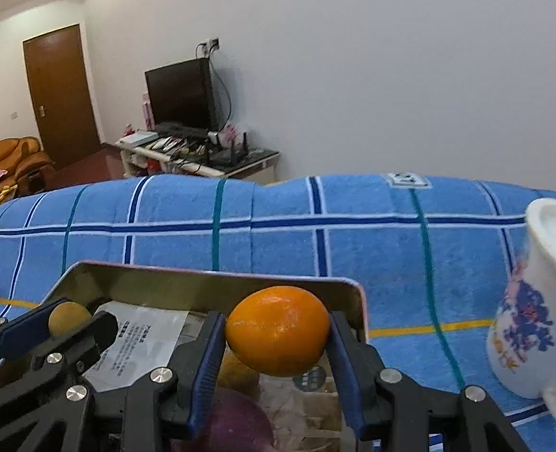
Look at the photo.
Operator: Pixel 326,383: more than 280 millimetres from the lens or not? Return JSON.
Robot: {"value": false}
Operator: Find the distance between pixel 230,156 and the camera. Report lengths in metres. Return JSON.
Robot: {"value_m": 1.382}
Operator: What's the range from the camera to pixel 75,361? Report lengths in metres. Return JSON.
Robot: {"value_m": 0.091}
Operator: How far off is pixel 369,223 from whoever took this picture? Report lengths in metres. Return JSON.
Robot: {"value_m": 0.203}
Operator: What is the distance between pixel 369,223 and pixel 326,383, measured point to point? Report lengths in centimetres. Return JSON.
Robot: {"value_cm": 11.3}
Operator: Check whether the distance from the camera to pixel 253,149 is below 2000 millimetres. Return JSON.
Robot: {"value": true}
